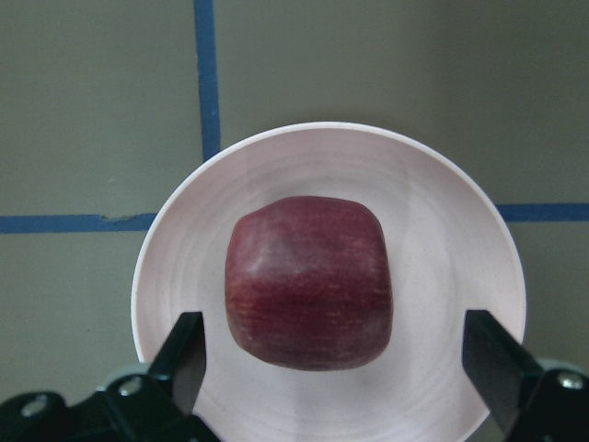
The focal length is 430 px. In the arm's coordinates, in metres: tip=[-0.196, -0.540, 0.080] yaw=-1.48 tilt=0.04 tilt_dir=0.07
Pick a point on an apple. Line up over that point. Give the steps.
Apple: at (309, 292)
Going straight down, the gripper lands at: (332, 323)
Error right in the image ≈ -0.008 m
Error up in the image ≈ 0.013 m
Image right, in the arm's axes = (cos(yaw), sin(yaw)) = (cos(-1.48), sin(-1.48)) = (0.091, -0.996)
Image up, in the arm's axes = (-sin(yaw), cos(yaw)) = (0.996, 0.091)
Move = error right · image right + error up · image up = -0.008 · (0.091, -0.996) + 0.013 · (0.996, 0.091) = (0.012, 0.009) m
Goal = tip + move = (-0.196, -0.540) + (0.012, 0.009) = (-0.184, -0.531) m
Length of the move = √(0.012² + 0.009²) = 0.015 m
Lined up already (within 0.02 m)? 0.015 < 0.02, so yes
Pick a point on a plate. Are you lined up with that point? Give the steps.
Plate: at (451, 249)
Going straight down, the gripper lands at: (332, 323)
Error right in the image ≈ 0.066 m
Error up in the image ≈ 0.010 m
Image right, in the arm's axes = (cos(yaw), sin(yaw)) = (cos(-1.48), sin(-1.48)) = (0.091, -0.996)
Image up, in the arm's axes = (-sin(yaw), cos(yaw)) = (0.996, 0.091)
Move = error right · image right + error up · image up = 0.066 · (0.091, -0.996) + 0.010 · (0.996, 0.091) = (0.016, -0.065) m
Goal = tip + move = (-0.196, -0.540) + (0.016, -0.065) = (-0.180, -0.605) m
Length of the move = √(0.016² + (-0.065)²) = 0.067 m
Lined up (within 0.02 m)? 0.067 ≥ 0.02, so no
